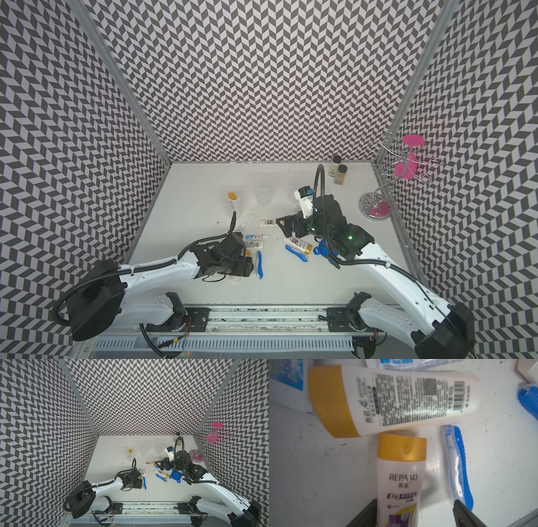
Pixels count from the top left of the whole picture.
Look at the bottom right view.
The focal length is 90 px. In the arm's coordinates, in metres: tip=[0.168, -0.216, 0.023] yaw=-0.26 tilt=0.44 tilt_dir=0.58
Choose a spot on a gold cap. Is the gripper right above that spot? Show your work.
Gold cap: pixel (402, 448)
Spot straight below the gripper: (411, 501)
Gap right in the image ~ -0.012 m
Gap up in the image ~ 0.055 m
Image right, in the arm's axes = (cos(yaw), sin(yaw)) = (cos(-0.26), sin(-0.26)) = (0.966, -0.257)
Image up, in the arm's axes = (-sin(yaw), cos(yaw)) = (0.257, 0.966)
Move = gap right * image right + gap up * image up = -0.012 * (0.966, -0.257) + 0.055 * (0.257, 0.966) = (0.003, 0.056) m
Target = tip + move = (0.168, -0.216) + (0.003, 0.056) = (0.171, -0.160) m
Length of the move = sqrt(0.003**2 + 0.056**2) = 0.056 m
Lined up (within 0.02 m)? 0.056 >= 0.02, so no
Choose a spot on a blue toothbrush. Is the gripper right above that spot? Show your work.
Blue toothbrush: pixel (458, 467)
Spot straight below the gripper: (411, 501)
Gap right in the image ~ 0.052 m
Gap up in the image ~ 0.028 m
Image right, in the arm's axes = (cos(yaw), sin(yaw)) = (cos(-0.26), sin(-0.26)) = (0.966, -0.257)
Image up, in the arm's axes = (-sin(yaw), cos(yaw)) = (0.257, 0.966)
Move = gap right * image right + gap up * image up = 0.052 * (0.966, -0.257) + 0.028 * (0.257, 0.966) = (0.057, 0.014) m
Target = tip + move = (0.168, -0.216) + (0.057, 0.014) = (0.225, -0.202) m
Length of the move = sqrt(0.057**2 + 0.014**2) = 0.059 m
Lined up (within 0.02 m)? 0.059 >= 0.02, so no
